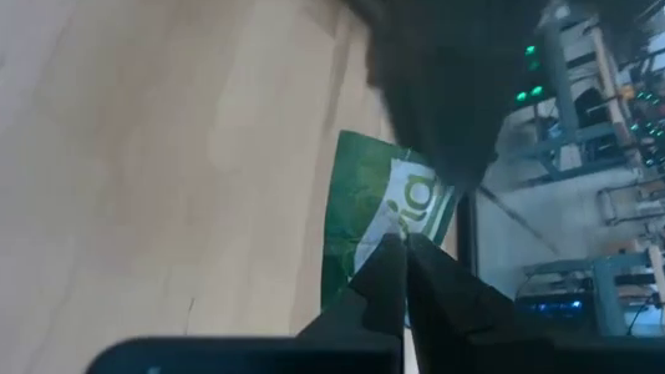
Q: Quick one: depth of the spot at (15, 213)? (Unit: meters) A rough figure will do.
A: 0.2 m
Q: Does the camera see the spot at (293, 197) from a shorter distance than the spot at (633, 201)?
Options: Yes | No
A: Yes
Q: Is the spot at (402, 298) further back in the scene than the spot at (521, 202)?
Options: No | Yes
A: No
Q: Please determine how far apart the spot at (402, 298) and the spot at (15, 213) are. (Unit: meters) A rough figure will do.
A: 0.2 m
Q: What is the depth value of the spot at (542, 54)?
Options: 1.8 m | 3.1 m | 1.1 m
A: 3.1 m
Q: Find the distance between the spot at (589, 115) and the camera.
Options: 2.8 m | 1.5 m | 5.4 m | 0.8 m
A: 2.8 m
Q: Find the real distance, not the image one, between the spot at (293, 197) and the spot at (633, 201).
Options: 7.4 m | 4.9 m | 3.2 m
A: 3.2 m
